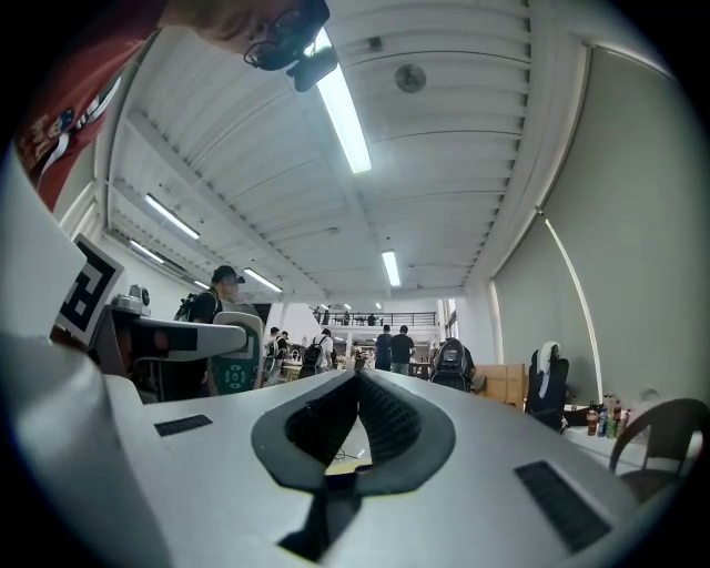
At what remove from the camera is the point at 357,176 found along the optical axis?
1.835 m

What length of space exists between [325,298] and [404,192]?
3772mm

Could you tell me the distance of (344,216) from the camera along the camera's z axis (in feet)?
8.003

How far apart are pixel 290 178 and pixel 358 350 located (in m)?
5.105

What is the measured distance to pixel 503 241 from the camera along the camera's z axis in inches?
81.02

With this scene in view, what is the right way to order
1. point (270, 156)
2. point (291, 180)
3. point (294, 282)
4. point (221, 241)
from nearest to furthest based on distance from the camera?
point (270, 156)
point (291, 180)
point (221, 241)
point (294, 282)

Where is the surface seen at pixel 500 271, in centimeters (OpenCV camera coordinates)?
(261.8, -25.5, 253.9)

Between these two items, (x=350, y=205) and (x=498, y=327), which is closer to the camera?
(x=350, y=205)

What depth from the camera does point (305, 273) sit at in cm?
421.3

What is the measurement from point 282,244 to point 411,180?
2.616m

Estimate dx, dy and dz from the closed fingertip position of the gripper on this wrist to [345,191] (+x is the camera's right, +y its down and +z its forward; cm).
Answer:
(-15.3, -119.8, 177.9)

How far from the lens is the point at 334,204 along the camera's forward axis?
2.242m

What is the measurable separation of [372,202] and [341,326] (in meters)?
4.260

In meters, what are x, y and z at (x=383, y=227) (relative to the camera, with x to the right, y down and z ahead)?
(0.396, -0.919, 2.600)

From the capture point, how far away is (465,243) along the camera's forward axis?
2692mm

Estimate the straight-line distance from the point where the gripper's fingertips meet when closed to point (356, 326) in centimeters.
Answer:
540.2

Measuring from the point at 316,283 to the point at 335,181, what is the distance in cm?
317.4

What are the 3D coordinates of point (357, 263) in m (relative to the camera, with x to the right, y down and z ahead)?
(-0.019, -0.469, 3.611)

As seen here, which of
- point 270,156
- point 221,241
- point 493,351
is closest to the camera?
point 270,156

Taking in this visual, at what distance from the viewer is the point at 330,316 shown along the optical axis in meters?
5.704

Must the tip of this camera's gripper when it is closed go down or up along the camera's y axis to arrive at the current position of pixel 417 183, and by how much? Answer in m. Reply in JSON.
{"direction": "up", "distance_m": 1.311}

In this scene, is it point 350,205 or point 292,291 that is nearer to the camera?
point 350,205

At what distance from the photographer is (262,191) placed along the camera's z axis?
6.677 ft

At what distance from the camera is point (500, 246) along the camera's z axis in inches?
85.01

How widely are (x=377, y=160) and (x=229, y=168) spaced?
196.1 centimetres

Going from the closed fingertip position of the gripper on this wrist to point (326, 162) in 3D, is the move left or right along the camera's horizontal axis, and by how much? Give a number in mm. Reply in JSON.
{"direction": "left", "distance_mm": 364}

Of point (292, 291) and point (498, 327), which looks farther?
point (292, 291)
